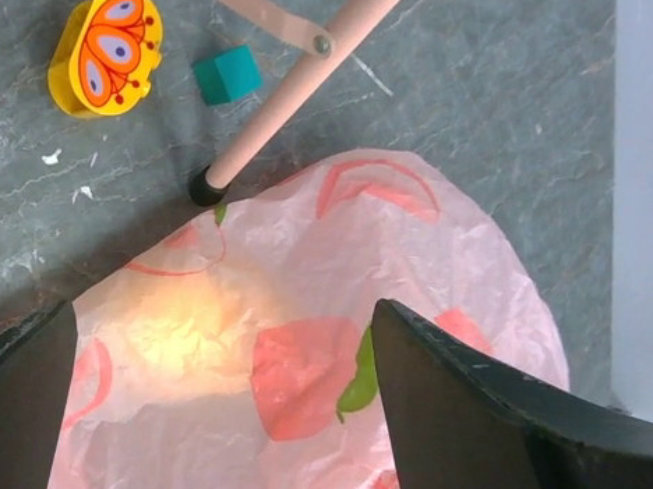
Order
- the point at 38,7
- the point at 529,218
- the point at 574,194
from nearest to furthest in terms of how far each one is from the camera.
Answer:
1. the point at 38,7
2. the point at 529,218
3. the point at 574,194

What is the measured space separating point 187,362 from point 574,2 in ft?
1.720

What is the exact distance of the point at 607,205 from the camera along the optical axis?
2.296 feet

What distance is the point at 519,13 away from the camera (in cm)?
55.1

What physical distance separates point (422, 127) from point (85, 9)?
0.918 ft

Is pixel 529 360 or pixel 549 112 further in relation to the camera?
pixel 549 112

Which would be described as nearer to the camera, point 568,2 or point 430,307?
point 430,307

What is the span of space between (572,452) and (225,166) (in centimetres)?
25.7

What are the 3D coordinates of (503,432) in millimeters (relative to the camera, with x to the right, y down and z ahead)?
(23, 25, 84)

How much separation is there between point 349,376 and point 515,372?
0.498 feet

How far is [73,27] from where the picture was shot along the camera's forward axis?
0.278m

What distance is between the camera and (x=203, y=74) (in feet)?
1.096

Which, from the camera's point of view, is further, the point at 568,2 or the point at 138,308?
the point at 568,2

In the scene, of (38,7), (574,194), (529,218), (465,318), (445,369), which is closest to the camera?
(445,369)

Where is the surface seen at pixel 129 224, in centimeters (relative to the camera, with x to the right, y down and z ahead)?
(-10.9, -1.1, 32.1)

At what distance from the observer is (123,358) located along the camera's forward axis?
27.8 centimetres

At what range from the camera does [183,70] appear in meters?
0.334

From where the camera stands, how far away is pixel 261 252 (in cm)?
31.5

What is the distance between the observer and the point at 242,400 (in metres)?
0.294

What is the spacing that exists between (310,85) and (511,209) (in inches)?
14.98

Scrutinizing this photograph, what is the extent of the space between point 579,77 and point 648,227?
0.201 m

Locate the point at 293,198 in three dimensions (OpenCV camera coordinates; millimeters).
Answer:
(-19, -25, 327)

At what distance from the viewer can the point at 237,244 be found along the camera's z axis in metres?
0.314
